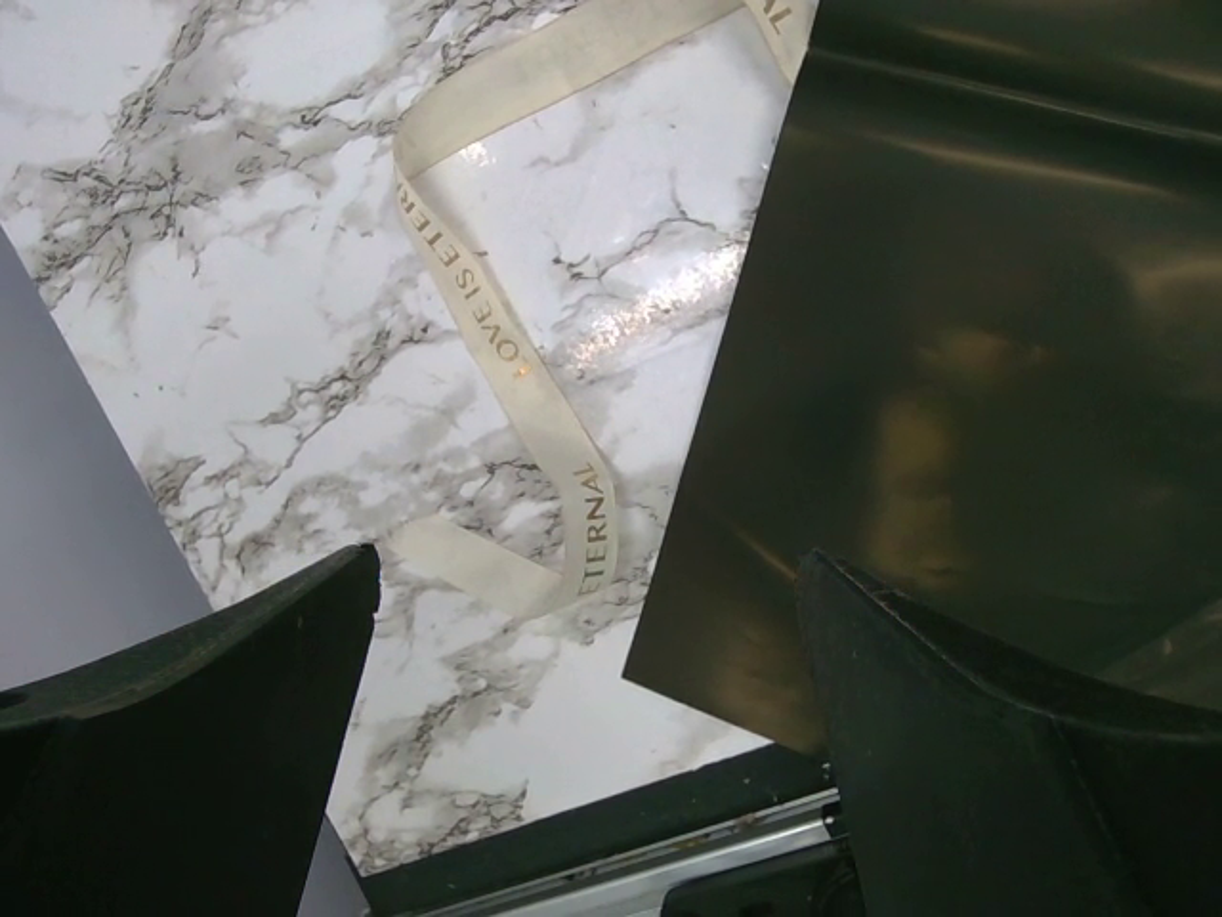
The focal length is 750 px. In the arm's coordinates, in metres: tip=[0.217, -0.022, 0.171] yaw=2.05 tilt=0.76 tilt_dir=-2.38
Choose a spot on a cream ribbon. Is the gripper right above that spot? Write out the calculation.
Cream ribbon: at (600, 37)
Where the gripper would land: (700, 457)
Gap right in the picture: about -0.040 m
Gap up in the picture: about 0.159 m
Picture right, in the arm's axes = (cos(yaw), sin(yaw)) = (cos(2.05), sin(2.05)) = (-0.461, 0.887)
Picture up, in the arm's axes = (-sin(yaw), cos(yaw)) = (-0.887, -0.461)
Move = gap right * picture right + gap up * picture up = -0.040 * (-0.461, 0.887) + 0.159 * (-0.887, -0.461) = (-0.123, -0.109) m
Target = tip + move = (0.217, -0.022) + (-0.123, -0.109) = (0.094, -0.131) m
Distance to move = sqrt((-0.123)^2 + (-0.109)^2) = 0.164 m
Lined up (within 0.02 m)? 0.164 >= 0.02, so no
